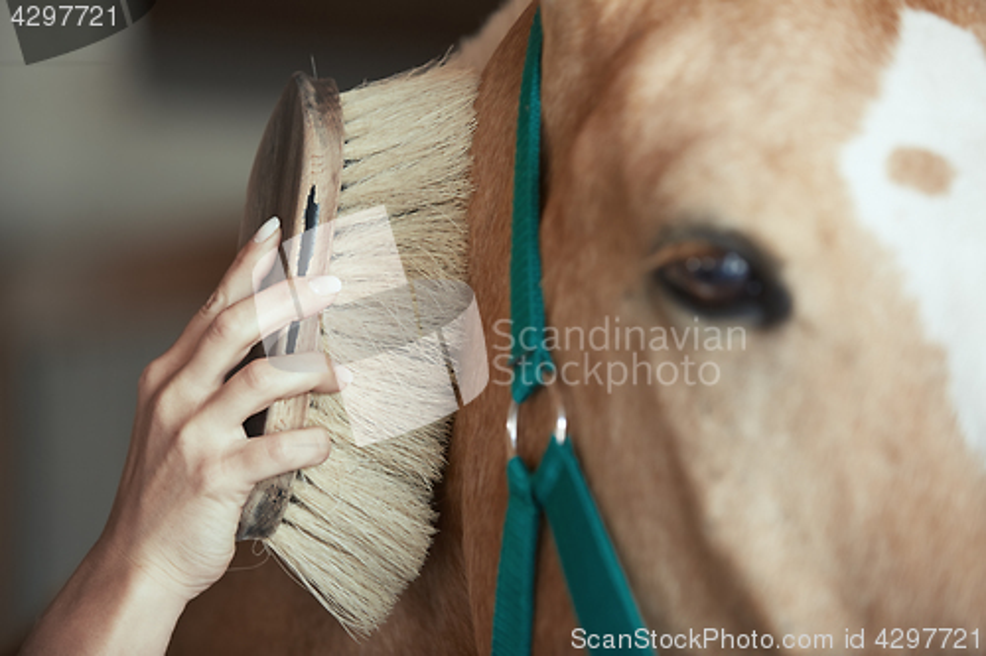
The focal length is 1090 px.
The actual length of the grooming brush seen at [375, 326] is close to 25 centimeters.
